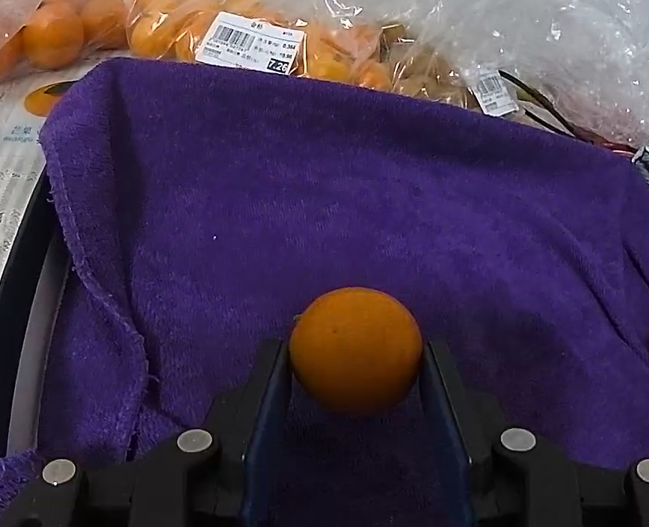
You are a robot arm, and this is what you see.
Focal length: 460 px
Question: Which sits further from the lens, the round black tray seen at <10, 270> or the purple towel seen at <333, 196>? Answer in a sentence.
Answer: The purple towel lies farther out.

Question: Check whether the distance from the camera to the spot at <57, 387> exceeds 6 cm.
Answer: yes

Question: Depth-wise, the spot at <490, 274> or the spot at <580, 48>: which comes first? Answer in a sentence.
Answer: The spot at <490, 274> is closer.

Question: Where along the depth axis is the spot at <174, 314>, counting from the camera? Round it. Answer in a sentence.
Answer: The depth is 14 cm.

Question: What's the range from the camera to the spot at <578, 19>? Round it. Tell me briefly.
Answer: Approximately 32 cm.

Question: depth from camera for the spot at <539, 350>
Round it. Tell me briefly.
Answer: Roughly 17 cm from the viewpoint.

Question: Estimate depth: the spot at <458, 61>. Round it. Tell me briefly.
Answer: Somewhere near 27 cm.

